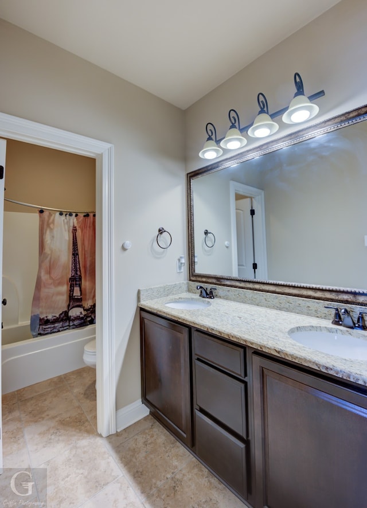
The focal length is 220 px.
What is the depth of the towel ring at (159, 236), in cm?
196.9
